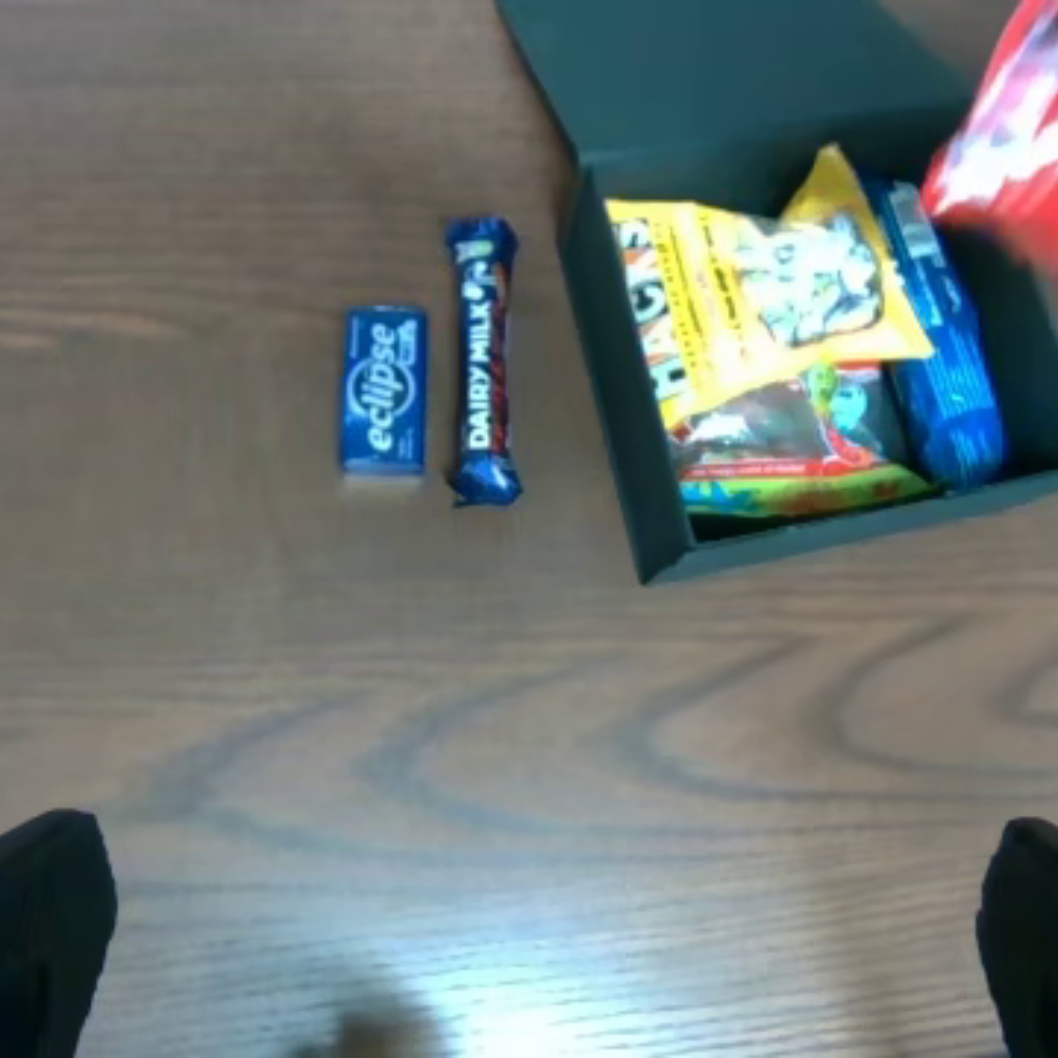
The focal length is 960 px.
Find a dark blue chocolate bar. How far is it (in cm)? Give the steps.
Position in the image: (483, 239)
Opposite edges: (483, 218), (486, 503)
Apparent size = √((486 - 483)² + (503 - 218)²) = 285 px
Actual size ≈ 14.3 cm
Depth = focal length × actual size / apparent size = 960 × 14.3 / 285 = 48.2 cm
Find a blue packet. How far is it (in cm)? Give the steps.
Position in the image: (947, 395)
Opposite edges: (892, 183), (968, 488)
Apparent size = √((968 - 892)² + (488 - 183)²) = 314 px
Actual size ≈ 15.7 cm
Depth = focal length × actual size / apparent size = 960 × 15.7 / 314 = 48.0 cm
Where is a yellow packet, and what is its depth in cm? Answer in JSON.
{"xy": [762, 295], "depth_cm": 44.3}
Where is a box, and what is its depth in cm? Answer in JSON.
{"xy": [697, 89], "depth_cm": 45.6}
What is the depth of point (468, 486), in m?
0.441
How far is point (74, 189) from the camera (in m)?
0.476
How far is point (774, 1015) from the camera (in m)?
0.426
